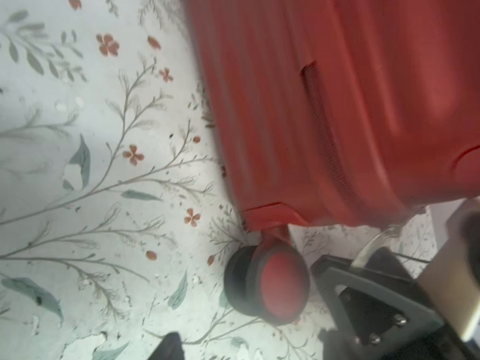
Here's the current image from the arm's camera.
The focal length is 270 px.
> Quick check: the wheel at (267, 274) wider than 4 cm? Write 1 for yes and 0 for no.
1
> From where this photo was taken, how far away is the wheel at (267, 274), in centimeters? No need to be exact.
approx. 21 cm
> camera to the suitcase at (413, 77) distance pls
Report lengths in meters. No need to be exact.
approx. 0.12 m
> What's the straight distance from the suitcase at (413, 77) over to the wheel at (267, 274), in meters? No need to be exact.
approx. 0.15 m
